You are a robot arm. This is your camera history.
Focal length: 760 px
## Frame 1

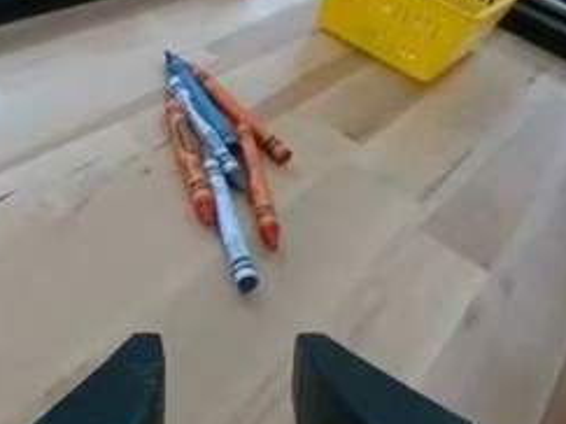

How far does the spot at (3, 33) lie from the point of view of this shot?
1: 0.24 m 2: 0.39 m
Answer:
2
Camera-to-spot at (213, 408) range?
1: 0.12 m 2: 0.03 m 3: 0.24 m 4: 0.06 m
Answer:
3
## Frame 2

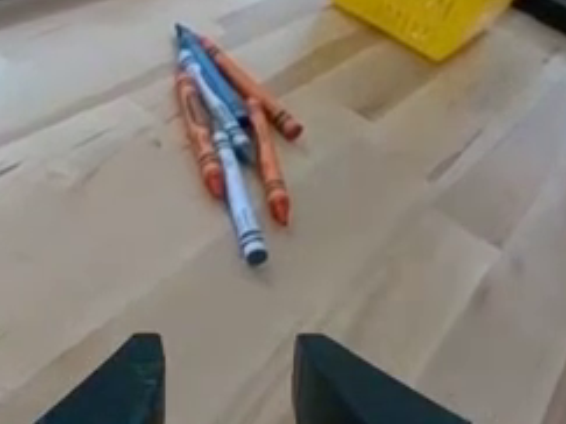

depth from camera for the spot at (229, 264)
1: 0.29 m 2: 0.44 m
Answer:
1
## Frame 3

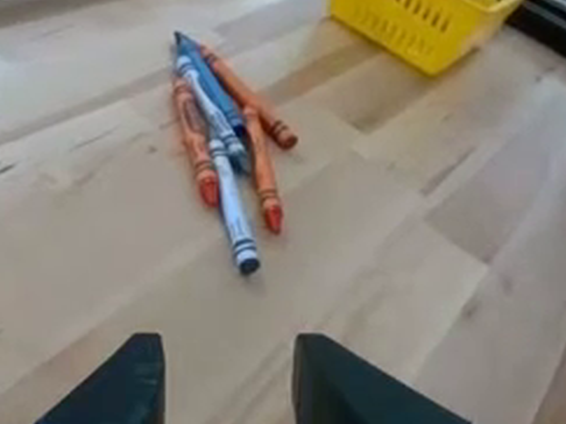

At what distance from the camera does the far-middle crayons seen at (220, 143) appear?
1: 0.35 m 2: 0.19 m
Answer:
1
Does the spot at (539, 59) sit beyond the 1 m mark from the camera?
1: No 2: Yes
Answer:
1
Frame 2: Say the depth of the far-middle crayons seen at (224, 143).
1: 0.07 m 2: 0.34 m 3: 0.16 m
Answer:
2
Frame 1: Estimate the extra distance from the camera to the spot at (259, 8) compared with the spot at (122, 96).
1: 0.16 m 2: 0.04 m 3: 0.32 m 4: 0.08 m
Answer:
1
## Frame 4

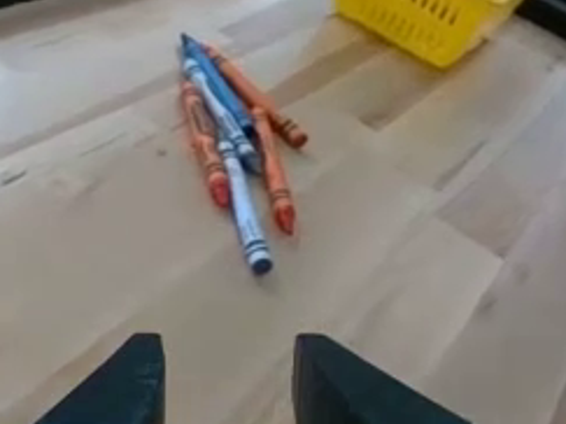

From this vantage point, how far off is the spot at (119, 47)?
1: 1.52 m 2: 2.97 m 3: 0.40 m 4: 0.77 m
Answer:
3
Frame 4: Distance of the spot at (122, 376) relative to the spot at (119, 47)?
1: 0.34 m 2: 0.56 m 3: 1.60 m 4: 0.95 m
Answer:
1
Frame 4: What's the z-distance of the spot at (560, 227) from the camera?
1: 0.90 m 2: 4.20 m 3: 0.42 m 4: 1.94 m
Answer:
3
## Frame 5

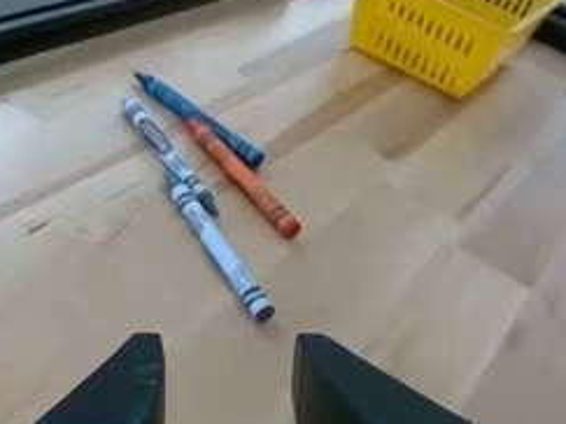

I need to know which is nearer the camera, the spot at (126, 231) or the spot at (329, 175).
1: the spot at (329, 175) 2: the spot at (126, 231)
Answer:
2
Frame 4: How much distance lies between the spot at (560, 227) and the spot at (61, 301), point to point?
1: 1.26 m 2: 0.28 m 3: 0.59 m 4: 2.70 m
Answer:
2
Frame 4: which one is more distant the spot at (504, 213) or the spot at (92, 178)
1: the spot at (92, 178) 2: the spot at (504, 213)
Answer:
2
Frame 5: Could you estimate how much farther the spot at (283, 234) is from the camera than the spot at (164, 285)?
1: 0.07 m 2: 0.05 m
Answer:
2
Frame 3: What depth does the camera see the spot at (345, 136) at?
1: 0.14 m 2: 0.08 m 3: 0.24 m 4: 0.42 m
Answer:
4
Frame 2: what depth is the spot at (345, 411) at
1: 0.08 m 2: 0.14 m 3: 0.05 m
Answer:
1
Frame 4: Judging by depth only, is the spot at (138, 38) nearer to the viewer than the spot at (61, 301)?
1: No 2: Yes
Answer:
1
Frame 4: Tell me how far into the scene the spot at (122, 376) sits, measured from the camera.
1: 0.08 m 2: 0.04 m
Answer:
1
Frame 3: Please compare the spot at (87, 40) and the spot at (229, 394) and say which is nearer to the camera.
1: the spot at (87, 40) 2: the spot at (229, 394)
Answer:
2
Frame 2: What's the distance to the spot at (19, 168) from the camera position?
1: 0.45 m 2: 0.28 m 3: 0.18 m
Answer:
2
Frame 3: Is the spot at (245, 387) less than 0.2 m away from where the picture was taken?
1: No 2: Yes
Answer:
1
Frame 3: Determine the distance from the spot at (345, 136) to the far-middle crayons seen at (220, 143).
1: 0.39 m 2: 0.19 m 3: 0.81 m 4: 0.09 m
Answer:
4
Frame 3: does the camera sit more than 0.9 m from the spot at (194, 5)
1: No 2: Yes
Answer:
1
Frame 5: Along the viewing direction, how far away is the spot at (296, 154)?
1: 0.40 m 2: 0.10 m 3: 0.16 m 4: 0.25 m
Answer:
1
